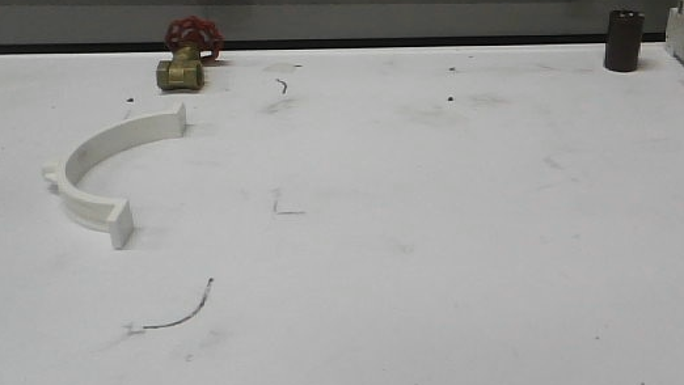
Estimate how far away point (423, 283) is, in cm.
34.4
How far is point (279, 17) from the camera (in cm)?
65.5
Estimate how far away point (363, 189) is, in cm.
42.7
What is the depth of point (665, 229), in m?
0.384
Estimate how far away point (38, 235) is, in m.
0.386
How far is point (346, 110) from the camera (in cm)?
53.7
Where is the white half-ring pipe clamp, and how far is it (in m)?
(87, 206), 0.387 m
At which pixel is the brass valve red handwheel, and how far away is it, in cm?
(193, 39), 60.0 cm
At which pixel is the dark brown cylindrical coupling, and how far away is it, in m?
(623, 28), 0.576 m
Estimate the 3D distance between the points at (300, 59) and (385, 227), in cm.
28.9
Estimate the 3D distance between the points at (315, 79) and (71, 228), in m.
0.254
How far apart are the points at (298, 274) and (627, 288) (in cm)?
17.6
